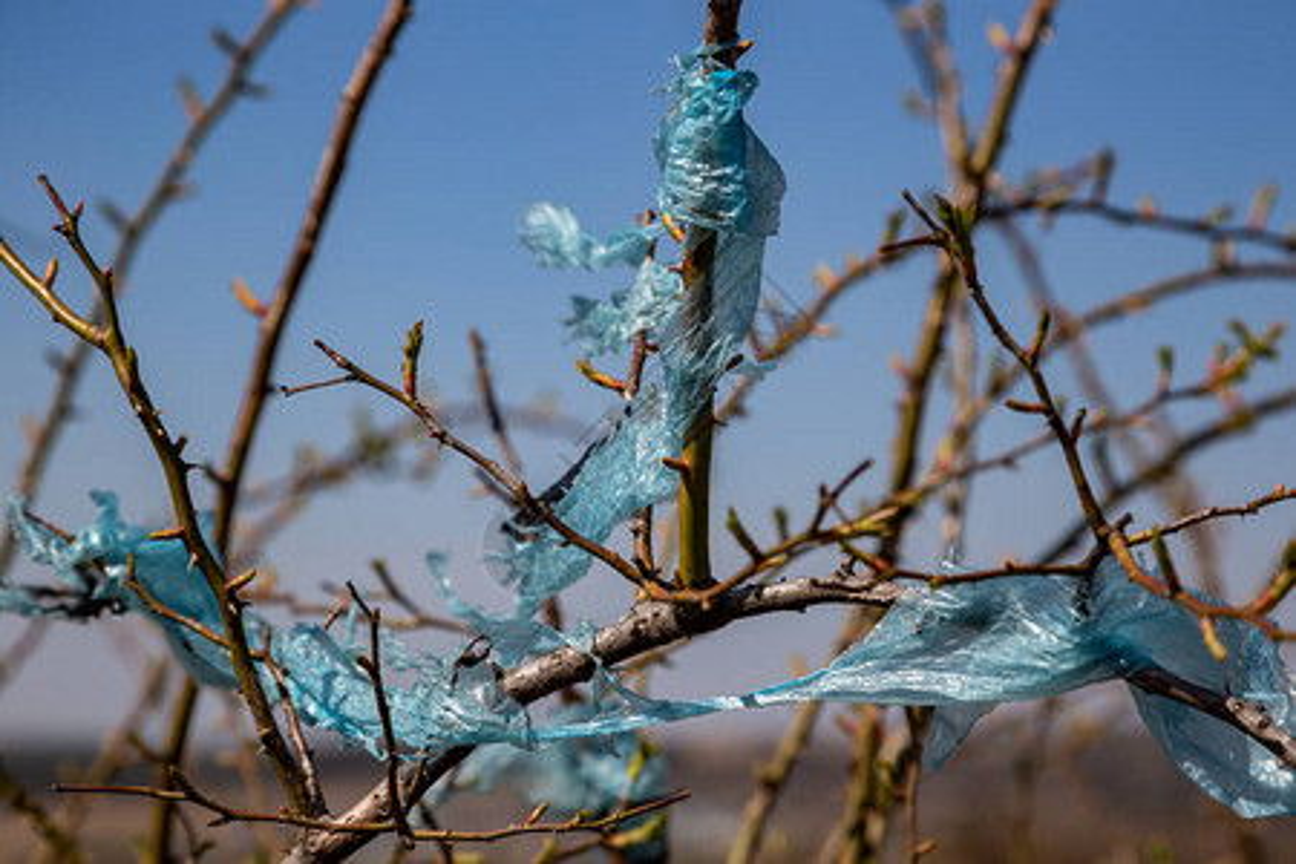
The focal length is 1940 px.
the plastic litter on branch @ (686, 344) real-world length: 22.9cm
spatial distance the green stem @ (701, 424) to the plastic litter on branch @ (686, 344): 3.3cm
